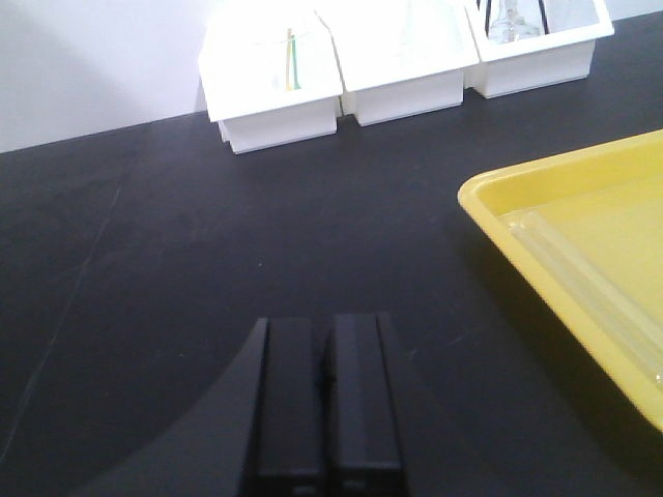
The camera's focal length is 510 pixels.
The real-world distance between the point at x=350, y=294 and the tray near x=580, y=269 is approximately 15.6 cm.
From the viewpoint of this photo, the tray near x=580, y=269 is 34.7 cm away.
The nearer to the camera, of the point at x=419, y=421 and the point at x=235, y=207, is the point at x=419, y=421.
